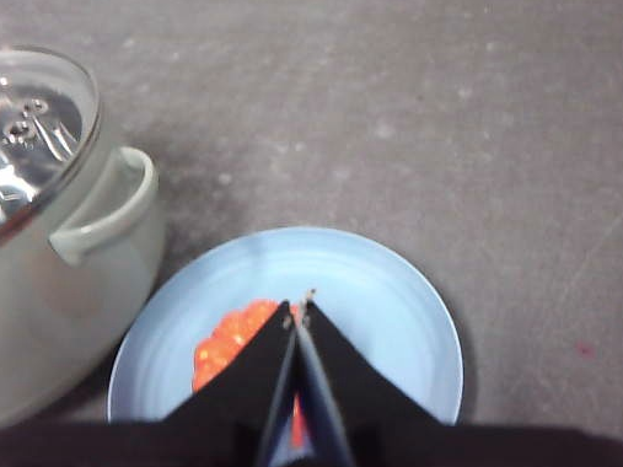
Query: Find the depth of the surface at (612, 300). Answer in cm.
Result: 34.5 cm
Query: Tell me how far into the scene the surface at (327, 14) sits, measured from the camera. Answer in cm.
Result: 64.4 cm
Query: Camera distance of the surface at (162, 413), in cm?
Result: 32.9 cm
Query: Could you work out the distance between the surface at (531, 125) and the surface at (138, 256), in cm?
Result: 32.9 cm
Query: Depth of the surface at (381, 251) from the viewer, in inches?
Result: 14.3 in
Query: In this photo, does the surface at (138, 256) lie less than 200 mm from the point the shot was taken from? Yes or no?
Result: no
